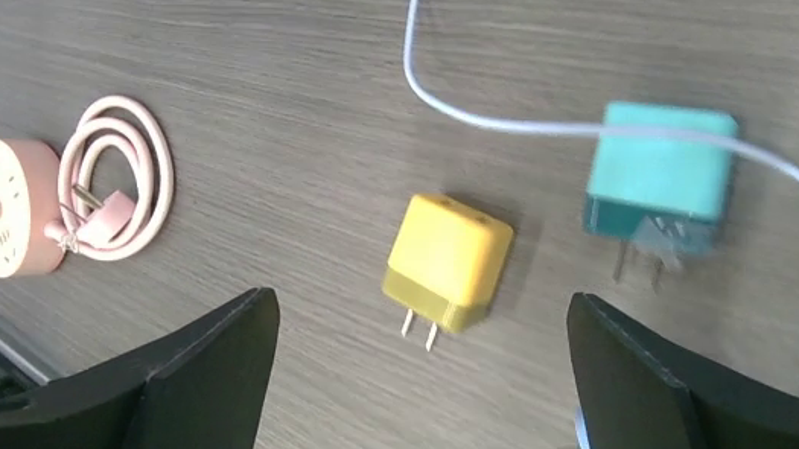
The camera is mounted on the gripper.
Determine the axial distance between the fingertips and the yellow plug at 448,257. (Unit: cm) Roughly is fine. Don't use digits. six centimetres
